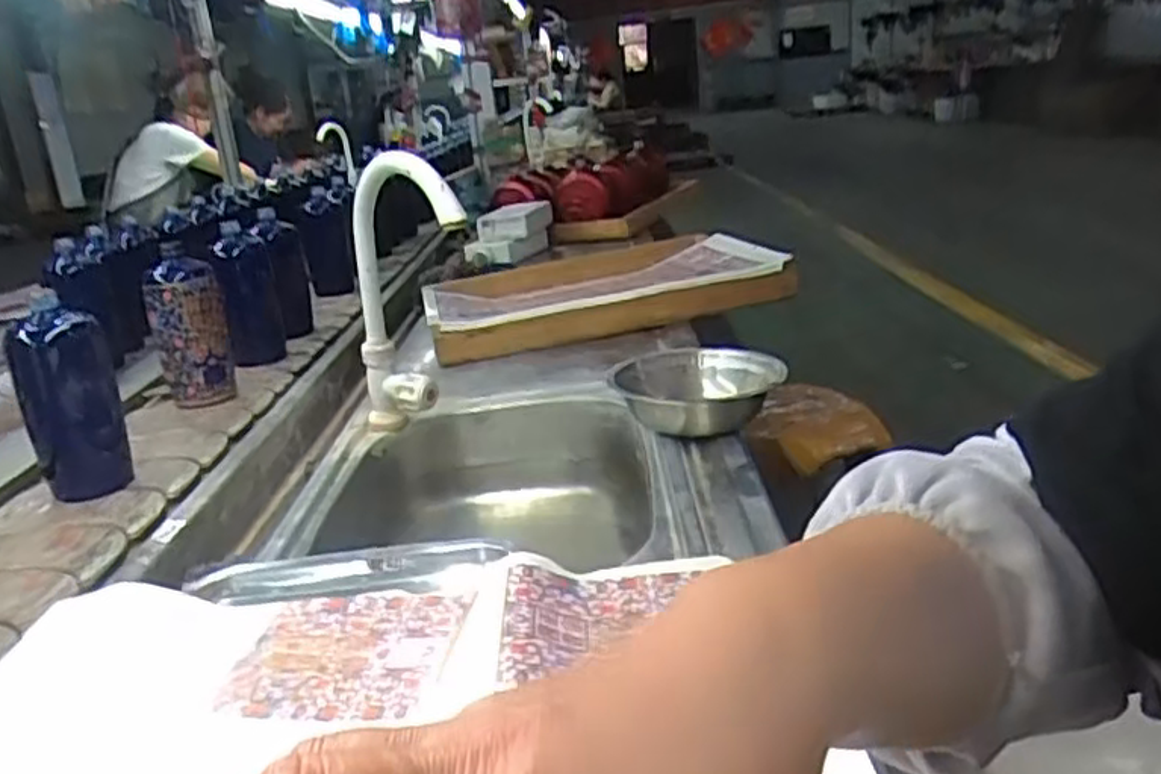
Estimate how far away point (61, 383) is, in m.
0.830
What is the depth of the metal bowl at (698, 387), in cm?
85.7
